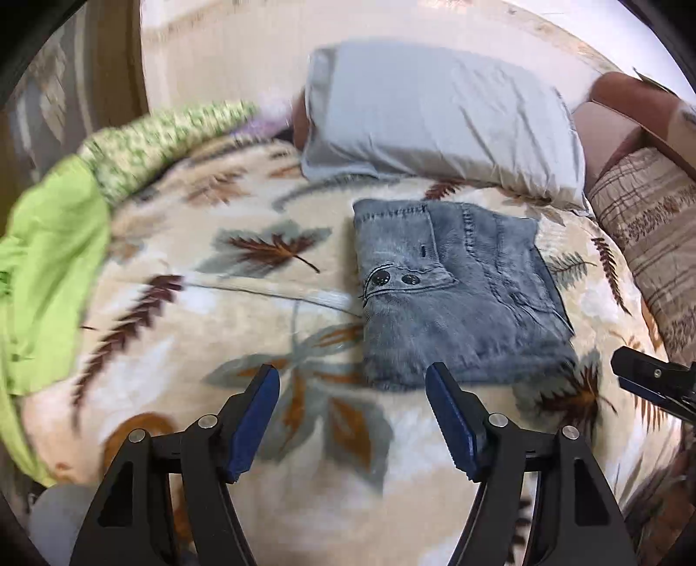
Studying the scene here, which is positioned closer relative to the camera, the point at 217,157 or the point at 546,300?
the point at 546,300

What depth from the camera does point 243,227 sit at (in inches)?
14.18

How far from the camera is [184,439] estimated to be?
61 millimetres

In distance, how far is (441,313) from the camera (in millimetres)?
207

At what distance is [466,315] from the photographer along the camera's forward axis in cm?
20.7

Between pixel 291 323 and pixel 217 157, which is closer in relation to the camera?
pixel 291 323

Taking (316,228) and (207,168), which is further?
(207,168)

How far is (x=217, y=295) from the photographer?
0.275 m

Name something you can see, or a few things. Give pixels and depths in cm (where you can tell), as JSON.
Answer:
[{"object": "striped cushion", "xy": [653, 244]}, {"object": "pale blue pillow", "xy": [435, 122], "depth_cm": 41.0}, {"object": "green patterned cloth", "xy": [157, 139], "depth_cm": 40.9}, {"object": "grey-blue denim pants", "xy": [457, 296], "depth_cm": 21.8}, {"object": "bright green cloth", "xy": [48, 270]}, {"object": "leaf-patterned blanket", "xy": [270, 305], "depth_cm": 26.8}]

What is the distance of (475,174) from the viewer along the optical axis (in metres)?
0.443

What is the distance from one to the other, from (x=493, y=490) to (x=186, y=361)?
10.20 inches

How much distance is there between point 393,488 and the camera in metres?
0.158

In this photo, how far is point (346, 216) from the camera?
0.379 meters

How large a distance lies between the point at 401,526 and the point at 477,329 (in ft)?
0.533

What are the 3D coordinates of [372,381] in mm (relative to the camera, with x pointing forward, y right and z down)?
(199, 17, 63)

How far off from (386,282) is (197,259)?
250 mm

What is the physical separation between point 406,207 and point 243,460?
27.8 centimetres

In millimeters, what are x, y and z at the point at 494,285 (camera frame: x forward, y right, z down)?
(232, 137, -12)
